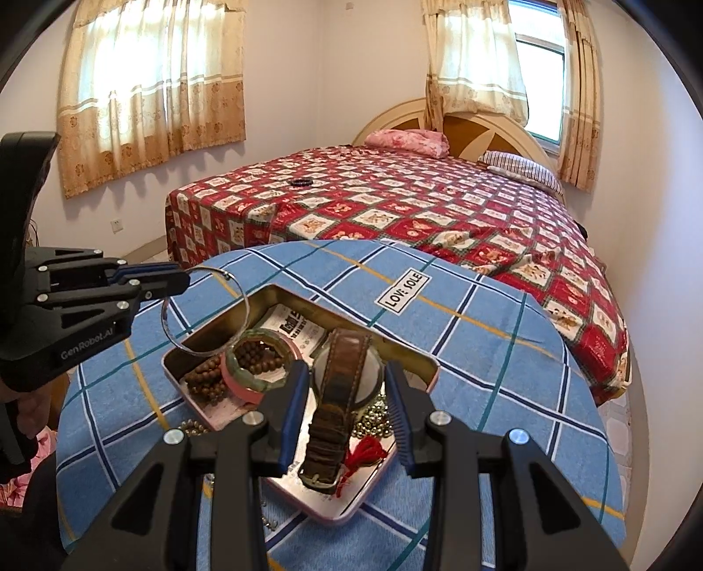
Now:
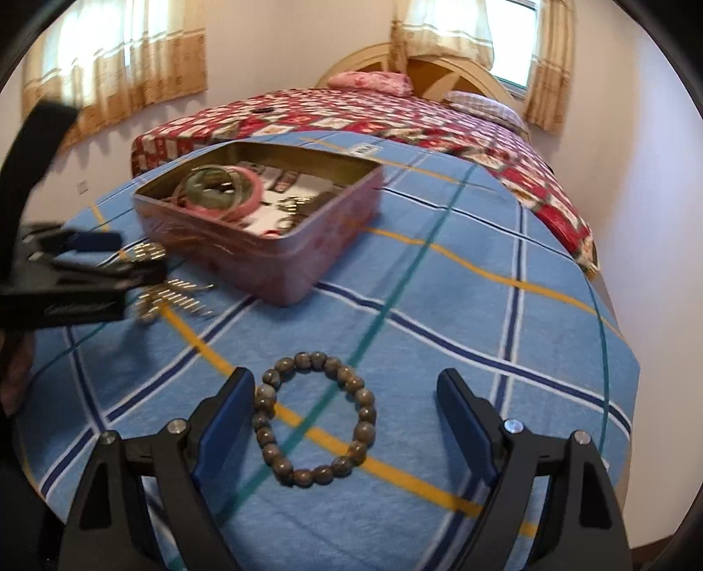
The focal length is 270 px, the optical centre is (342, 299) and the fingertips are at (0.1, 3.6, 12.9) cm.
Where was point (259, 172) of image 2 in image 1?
[298, 326]
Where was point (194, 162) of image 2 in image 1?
[228, 310]
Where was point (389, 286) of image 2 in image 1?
[423, 514]
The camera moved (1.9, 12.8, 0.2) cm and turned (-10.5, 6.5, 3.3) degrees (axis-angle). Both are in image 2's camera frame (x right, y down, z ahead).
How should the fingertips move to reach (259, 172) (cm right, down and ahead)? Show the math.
Match in image 1: (298, 326)
Lens distortion: too large to triangulate
Depth by eye ~ 28.1 cm
Right of the camera ~ -9.8 cm
Down from the camera ~ -14.9 cm
From the fingertips = (right, down, depth) - fingertips = (-9.8, -14.9, 28.1) - (0.1, 3.6, 12.9) = (-9.9, -18.5, 15.2) cm
Would the fingertips close on that exact spot? no
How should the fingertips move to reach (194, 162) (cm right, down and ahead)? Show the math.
Match in image 1: (228, 310)
Lens distortion: too large to triangulate
Depth by eye ~ 23.4 cm
Right of the camera ~ -16.2 cm
Down from the camera ~ -15.0 cm
From the fingertips = (right, down, depth) - fingertips = (-16.2, -15.0, 23.4) - (0.1, 3.6, 12.9) = (-16.3, -18.6, 10.5) cm
Would the fingertips close on that exact spot? no
